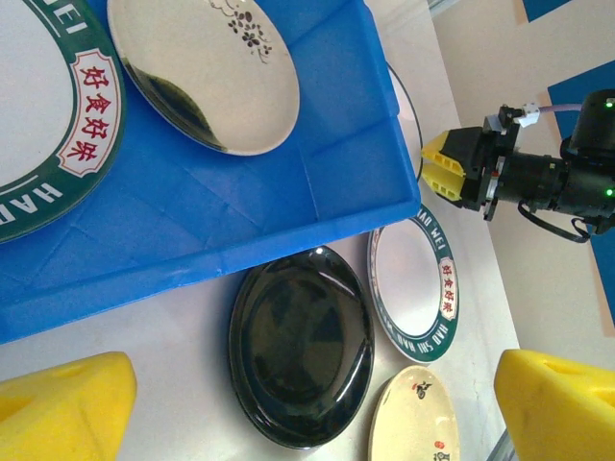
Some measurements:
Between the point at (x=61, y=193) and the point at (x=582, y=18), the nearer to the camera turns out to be the point at (x=61, y=193).
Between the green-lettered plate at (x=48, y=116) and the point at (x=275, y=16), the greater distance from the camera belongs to the point at (x=275, y=16).
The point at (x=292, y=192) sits 32.0 cm from the camera.
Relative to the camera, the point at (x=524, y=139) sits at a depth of 63.7 cm.
